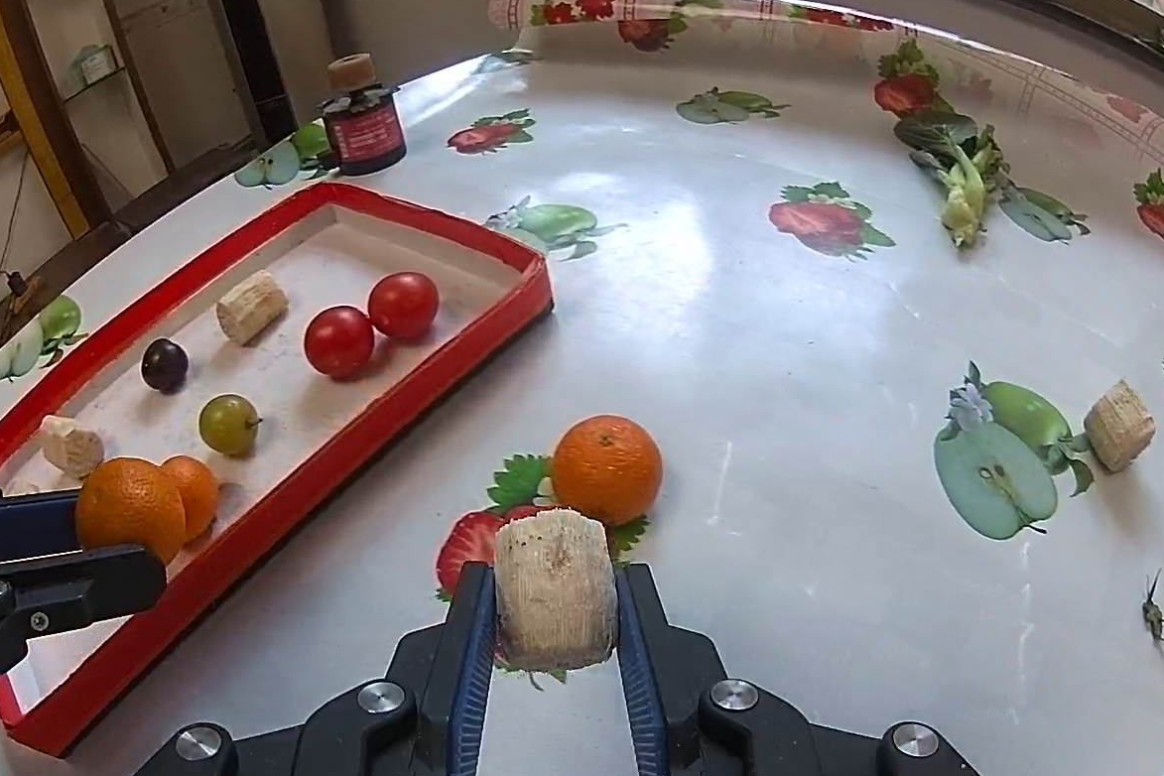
If both were identical tools, which would look smaller to this wrist camera, the loose orange at x=607, y=466 or the chunk?
The loose orange.
If this scene were split into depth-ordered layers for compositing, would the layer for the chunk sit below the layer for the loose orange at x=607, y=466?
No.
